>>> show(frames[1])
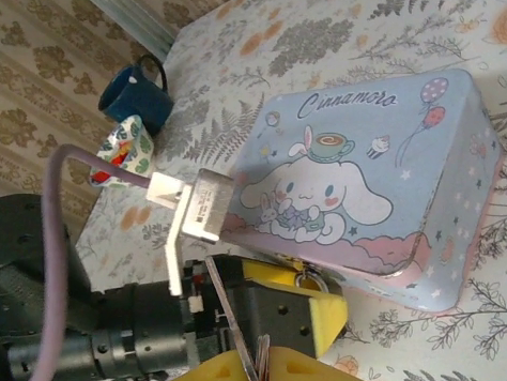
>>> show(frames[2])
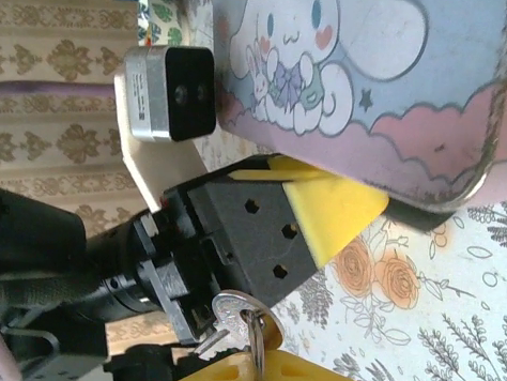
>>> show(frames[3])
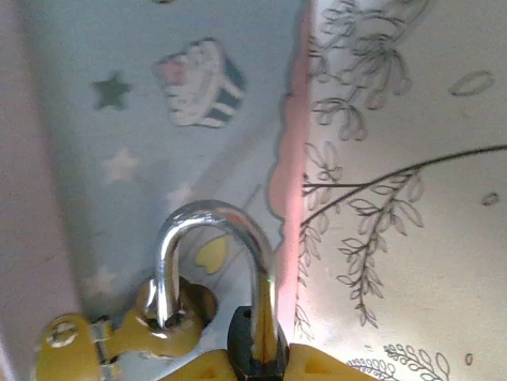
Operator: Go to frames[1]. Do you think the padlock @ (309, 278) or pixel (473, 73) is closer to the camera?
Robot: padlock @ (309, 278)
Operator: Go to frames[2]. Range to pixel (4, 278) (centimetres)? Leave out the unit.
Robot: 18.6
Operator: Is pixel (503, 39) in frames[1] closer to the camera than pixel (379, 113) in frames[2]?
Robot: No.
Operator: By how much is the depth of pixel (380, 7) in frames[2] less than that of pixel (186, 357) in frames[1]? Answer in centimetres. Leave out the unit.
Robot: 12.3
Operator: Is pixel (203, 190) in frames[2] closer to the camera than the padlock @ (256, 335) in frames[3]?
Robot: No.
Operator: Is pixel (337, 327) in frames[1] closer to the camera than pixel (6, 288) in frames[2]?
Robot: No.
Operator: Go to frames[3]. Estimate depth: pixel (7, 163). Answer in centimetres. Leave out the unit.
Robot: 7.2
